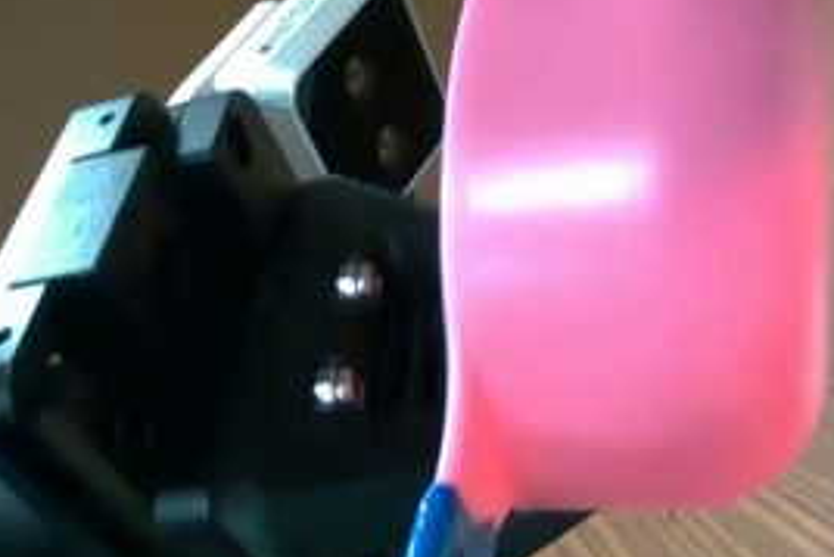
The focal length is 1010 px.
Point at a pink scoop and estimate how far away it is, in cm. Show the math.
Pixel: (639, 82)
Opposite edges: (443, 213), (826, 213)
Size in the image = 826 - 443 = 383 px
Real size ≈ 3.8 cm
Depth = focal length · real size / size in the image = 1010 · 3.8 / 383 = 10.0 cm
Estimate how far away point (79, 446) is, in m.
0.136
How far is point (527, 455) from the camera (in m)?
0.111
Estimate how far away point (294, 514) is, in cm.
13.6
